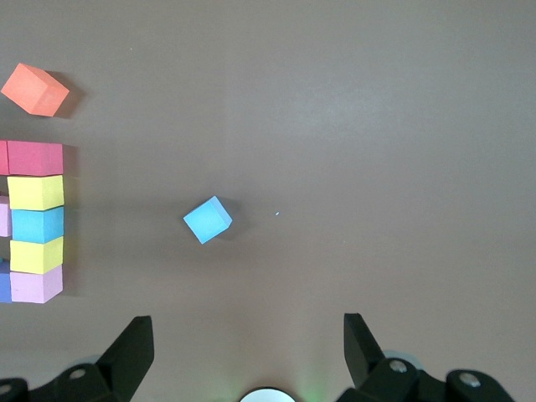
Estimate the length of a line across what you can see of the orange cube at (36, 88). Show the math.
Real size ~ 7.8 cm
Edges: (23, 108), (47, 73)
Size in pixels = sqrt((47 - 23)**2 + (108 - 73)**2) = 42 px
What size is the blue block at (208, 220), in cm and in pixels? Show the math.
Real size ~ 7.0 cm
Edges: (193, 231), (224, 209)
Size in pixels = sqrt((224 - 193)**2 + (231 - 209)**2) = 38 px
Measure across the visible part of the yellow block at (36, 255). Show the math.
Real size ~ 6.0 cm
Edges: (35, 242), (38, 273)
Size in pixels = sqrt((38 - 35)**2 + (273 - 242)**2) = 31 px
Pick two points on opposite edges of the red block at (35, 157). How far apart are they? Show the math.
Real size ~ 5.9 cm
Edges: (34, 175), (36, 142)
Size in pixels = sqrt((36 - 34)**2 + (175 - 142)**2) = 33 px
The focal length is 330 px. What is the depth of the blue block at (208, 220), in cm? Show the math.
Distance = focal length * real size / size in pixels = 330 * 7.0 / 38 = 60.8 cm
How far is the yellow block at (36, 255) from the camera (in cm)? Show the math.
Distance = focal length * real size / size in pixels = 330 * 6.0 / 31 = 63.9 cm
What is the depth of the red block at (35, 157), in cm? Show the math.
Distance = focal length * real size / size in pixels = 330 * 5.9 / 33 = 59.0 cm
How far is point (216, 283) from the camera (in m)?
0.670
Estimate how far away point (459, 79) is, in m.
0.594
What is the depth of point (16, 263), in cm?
60.5
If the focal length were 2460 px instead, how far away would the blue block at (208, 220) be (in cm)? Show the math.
Distance = focal length * real size / size in pixels = 2460 * 7.0 / 38 = 453.2 cm
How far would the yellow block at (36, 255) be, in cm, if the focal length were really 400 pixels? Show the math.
Distance = focal length * real size / size in pixels = 400 * 6.0 / 31 = 77.4 cm
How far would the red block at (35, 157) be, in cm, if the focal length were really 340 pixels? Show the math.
Distance = focal length * real size / size in pixels = 340 * 5.9 / 33 = 60.8 cm
